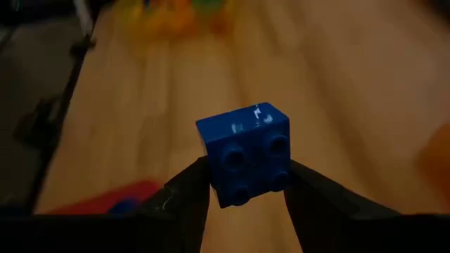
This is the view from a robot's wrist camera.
1. With the gripper opened to 0.02 m, will the small blue block fit between the fingers? Reply YES or NO.
NO
